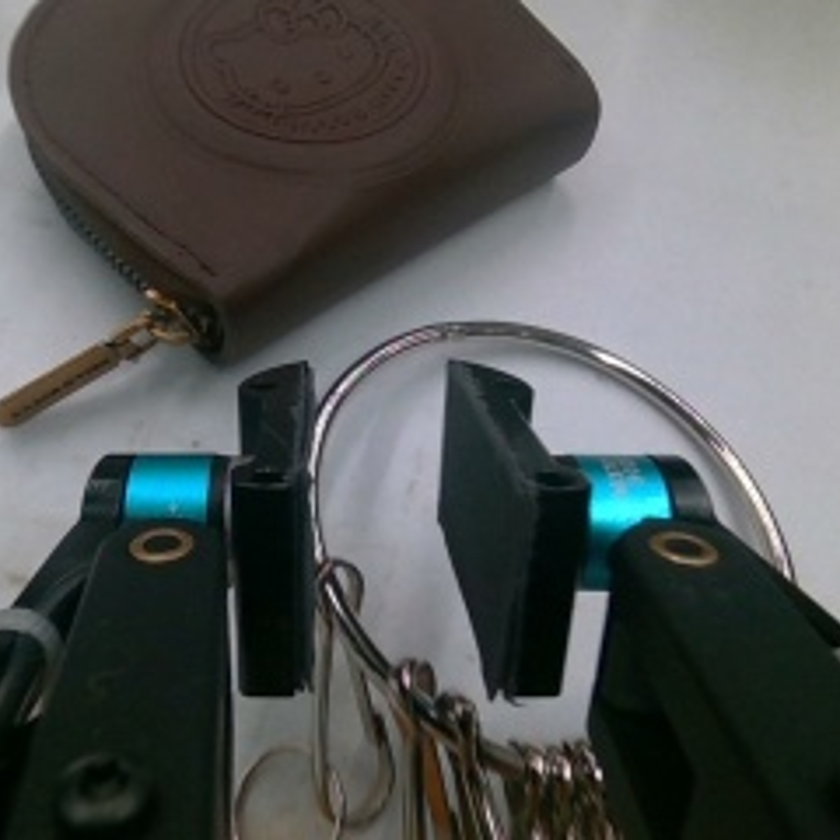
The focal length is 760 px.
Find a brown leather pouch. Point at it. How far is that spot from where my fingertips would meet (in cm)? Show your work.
Where the fingertips would meet: pixel (376, 470), depth: about 11.4 cm
Brown leather pouch: pixel (271, 138), depth: about 13.5 cm
Forward = object depth - fingertip depth = 13.5 - 11.4 = 2.1 cm
Right of the fingertips: about -1.7 cm
Down from the fingertips: about -5.8 cm
Total distance = sqrt(forward^2 + right^2 + down^2) = sqrt(2.1^2 + (-1.7)^2 + (-5.8)^2) = 6.4 cm
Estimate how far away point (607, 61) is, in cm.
19.8
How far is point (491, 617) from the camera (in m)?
0.088
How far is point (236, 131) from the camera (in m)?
0.135
